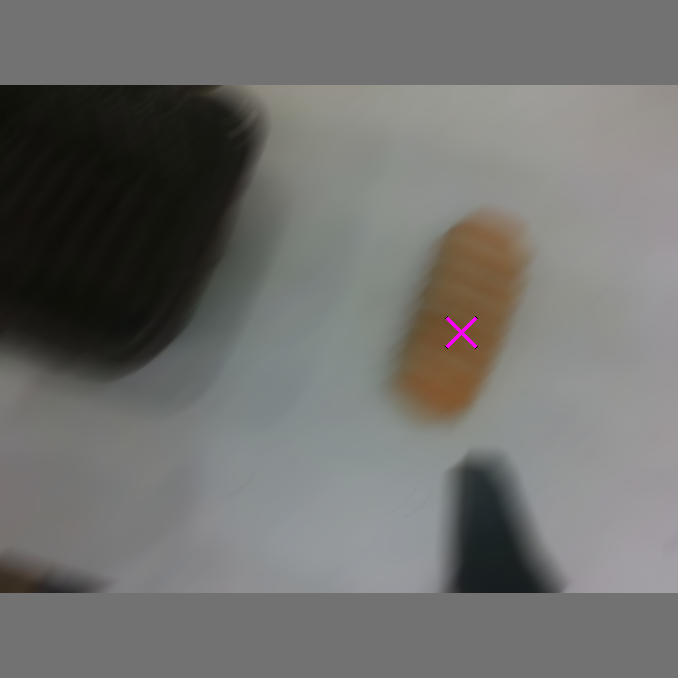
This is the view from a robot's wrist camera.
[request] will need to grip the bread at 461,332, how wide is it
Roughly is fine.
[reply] 6 cm
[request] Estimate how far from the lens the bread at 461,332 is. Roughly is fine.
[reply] 41 cm
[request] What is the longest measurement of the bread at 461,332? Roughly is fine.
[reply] 15 cm
